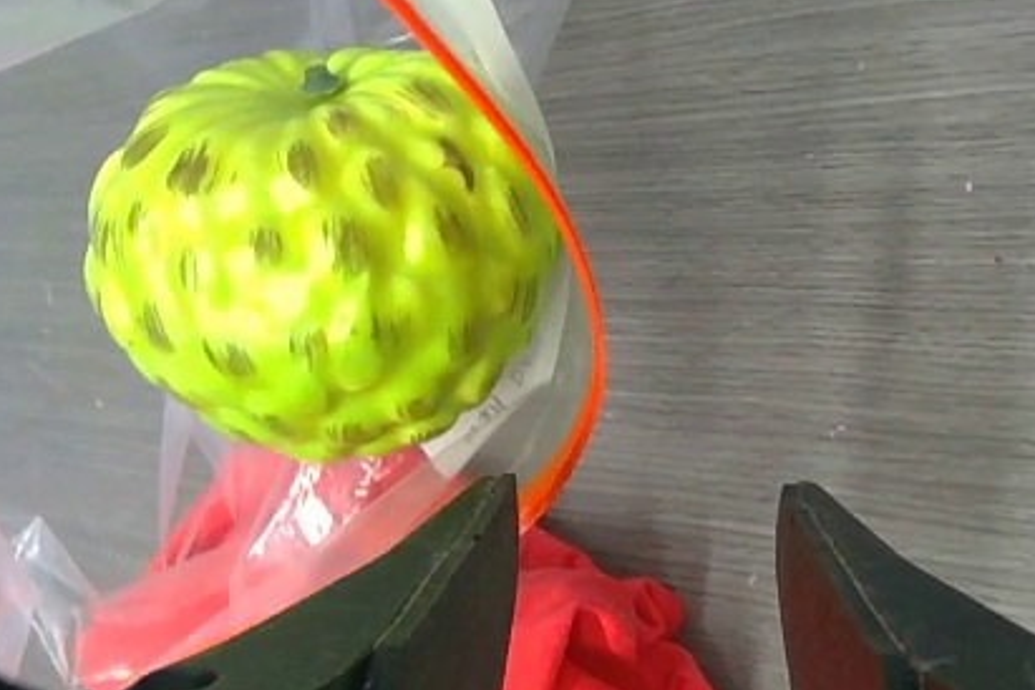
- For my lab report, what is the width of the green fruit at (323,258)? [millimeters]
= 67
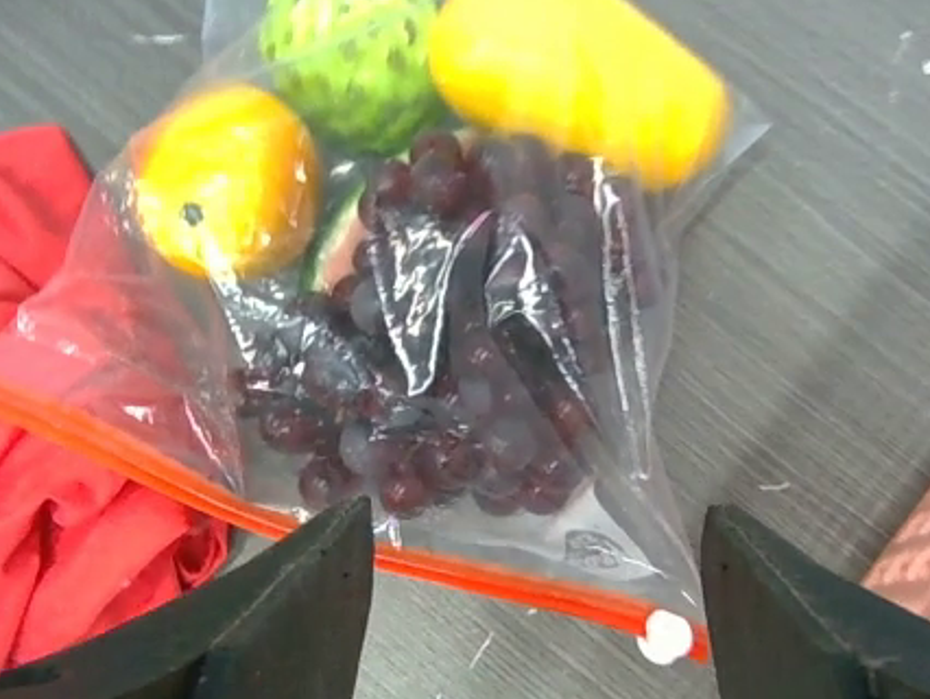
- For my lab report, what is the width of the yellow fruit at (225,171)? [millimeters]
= 56
